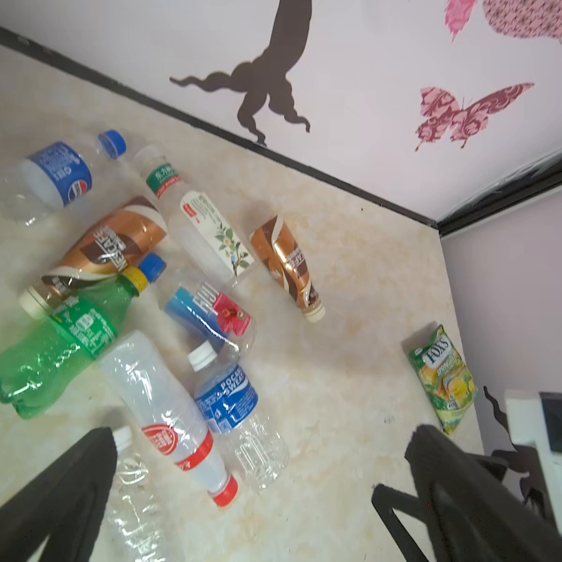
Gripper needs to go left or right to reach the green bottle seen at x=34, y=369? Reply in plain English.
Compared with the jaws, the green bottle seen at x=34, y=369 is off to the left.

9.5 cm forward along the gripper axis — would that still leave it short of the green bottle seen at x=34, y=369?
Yes.

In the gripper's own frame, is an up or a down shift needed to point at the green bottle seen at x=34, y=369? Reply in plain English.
To aim directly at the green bottle seen at x=34, y=369, the end effector must shift, in its own frame, down.

